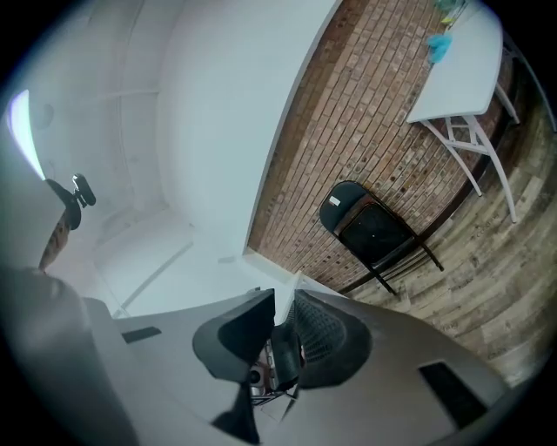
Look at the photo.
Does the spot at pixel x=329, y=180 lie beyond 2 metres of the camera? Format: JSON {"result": false}
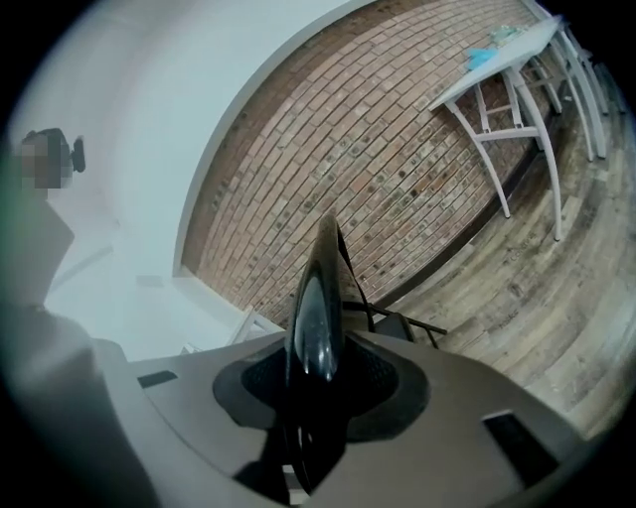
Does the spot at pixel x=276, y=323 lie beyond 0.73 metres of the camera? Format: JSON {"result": true}
